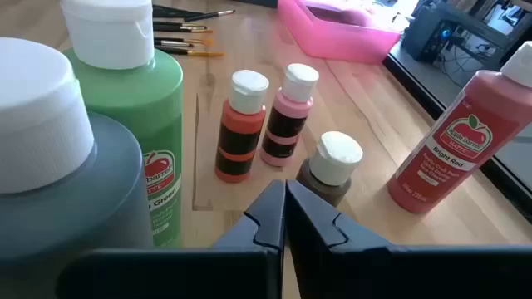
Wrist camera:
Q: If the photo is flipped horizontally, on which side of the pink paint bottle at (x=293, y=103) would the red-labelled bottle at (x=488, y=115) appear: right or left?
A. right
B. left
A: B. left
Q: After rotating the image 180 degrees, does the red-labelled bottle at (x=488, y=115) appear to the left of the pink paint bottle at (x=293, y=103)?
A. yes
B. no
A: A. yes
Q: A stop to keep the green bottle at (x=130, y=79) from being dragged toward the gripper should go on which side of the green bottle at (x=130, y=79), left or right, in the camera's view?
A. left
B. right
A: B. right
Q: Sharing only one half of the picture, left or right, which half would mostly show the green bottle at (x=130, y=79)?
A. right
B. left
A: B. left
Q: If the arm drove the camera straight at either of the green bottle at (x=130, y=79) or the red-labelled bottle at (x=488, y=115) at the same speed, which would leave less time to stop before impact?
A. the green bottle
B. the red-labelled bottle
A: A. the green bottle
